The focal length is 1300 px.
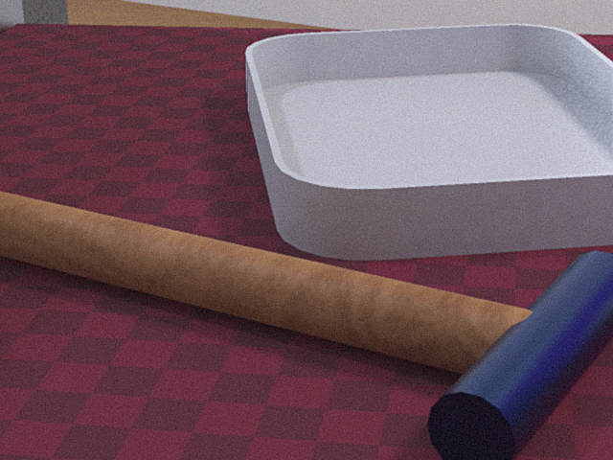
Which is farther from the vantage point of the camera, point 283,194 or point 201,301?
point 283,194

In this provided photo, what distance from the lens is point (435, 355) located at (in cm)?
41.2

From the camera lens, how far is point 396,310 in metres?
0.417

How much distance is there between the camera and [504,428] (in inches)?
13.98

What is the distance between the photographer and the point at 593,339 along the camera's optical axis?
40.5cm

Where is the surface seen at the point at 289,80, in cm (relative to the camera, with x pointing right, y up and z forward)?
(-0.9, 8.3, 72.4)

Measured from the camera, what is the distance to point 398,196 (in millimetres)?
497

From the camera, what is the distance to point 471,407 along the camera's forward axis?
358 mm

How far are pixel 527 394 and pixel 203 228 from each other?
209 millimetres

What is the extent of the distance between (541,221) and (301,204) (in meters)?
0.094

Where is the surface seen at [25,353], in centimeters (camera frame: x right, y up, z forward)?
(-9.6, -4.2, 44.1)

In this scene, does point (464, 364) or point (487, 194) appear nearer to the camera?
point (464, 364)

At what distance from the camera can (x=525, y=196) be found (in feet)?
1.649

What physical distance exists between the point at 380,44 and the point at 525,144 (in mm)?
137

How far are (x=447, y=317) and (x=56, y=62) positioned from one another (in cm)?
44.5

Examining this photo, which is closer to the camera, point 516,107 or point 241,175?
point 241,175

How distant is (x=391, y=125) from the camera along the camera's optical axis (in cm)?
65.2
